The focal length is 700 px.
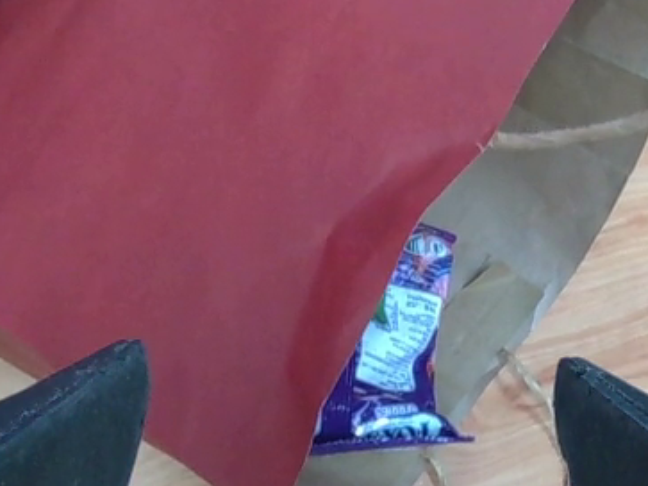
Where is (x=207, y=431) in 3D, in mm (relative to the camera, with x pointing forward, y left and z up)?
(189, 32, -52)

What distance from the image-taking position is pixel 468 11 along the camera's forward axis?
0.193m

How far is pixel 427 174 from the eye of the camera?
183mm

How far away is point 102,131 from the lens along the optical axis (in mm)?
231

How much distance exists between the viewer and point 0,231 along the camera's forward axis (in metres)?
0.229

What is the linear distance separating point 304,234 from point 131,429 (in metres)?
0.078

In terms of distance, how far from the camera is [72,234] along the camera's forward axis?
22.2 centimetres

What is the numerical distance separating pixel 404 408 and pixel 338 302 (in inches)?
7.10

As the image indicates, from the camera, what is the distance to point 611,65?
0.325m

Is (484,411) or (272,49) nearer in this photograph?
(272,49)

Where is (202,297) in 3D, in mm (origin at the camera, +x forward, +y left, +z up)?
(204, 35, -16)

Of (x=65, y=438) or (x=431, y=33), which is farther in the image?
(x=431, y=33)

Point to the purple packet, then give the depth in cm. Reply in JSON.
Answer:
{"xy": [398, 335], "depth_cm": 36.4}

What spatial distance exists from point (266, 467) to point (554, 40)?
25.9 cm

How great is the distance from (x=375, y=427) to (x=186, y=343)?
0.537 ft

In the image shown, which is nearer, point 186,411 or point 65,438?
point 65,438

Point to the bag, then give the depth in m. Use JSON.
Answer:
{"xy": [218, 111], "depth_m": 0.220}

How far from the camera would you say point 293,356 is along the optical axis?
187 millimetres

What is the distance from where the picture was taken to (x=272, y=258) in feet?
0.656
